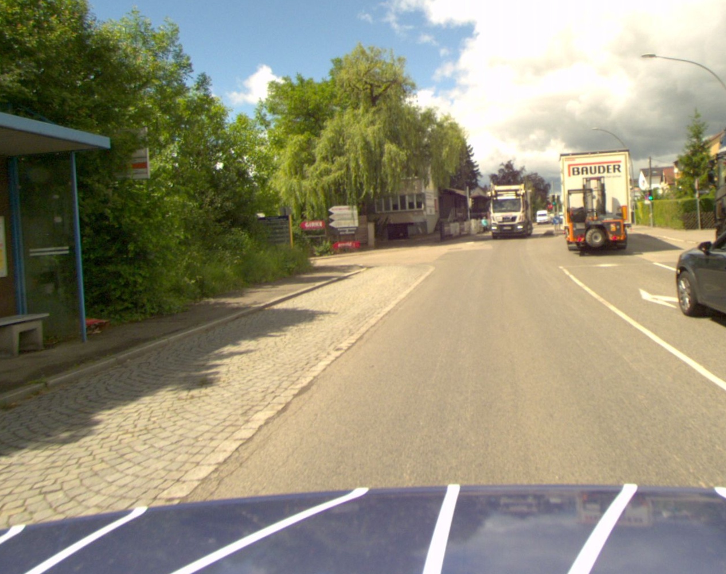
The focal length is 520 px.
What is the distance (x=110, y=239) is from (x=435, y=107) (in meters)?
30.2

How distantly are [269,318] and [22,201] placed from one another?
4.19 metres

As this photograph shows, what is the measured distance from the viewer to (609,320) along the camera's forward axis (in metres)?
7.76

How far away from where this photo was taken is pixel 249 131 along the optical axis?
2084 centimetres

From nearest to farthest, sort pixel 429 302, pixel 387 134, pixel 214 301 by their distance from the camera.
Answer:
pixel 429 302
pixel 214 301
pixel 387 134

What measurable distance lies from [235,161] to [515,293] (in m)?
12.4

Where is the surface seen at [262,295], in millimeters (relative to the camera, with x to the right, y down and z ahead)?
(-2304, 144, 13733)

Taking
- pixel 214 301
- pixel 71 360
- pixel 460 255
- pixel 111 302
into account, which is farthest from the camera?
pixel 460 255

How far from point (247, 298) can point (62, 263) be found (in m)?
5.55

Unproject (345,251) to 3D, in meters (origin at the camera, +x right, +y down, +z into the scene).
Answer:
(-0.79, -2.36, 34.68)

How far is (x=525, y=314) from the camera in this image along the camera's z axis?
8.65 metres

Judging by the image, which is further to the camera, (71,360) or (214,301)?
(214,301)

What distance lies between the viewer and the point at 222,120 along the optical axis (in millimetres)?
18267

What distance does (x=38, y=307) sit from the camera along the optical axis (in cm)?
877

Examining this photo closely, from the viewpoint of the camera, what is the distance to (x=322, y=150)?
1388 inches

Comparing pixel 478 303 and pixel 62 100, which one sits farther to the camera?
pixel 478 303

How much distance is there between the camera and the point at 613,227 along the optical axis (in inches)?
661

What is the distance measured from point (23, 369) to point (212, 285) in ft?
20.9

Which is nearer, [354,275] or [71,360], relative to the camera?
[71,360]

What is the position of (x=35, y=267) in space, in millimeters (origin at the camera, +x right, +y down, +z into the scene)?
(-4583, -353, 8555)

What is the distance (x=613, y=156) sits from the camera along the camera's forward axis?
17706mm

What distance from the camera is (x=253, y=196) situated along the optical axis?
18271 millimetres

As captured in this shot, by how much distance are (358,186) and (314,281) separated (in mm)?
19418
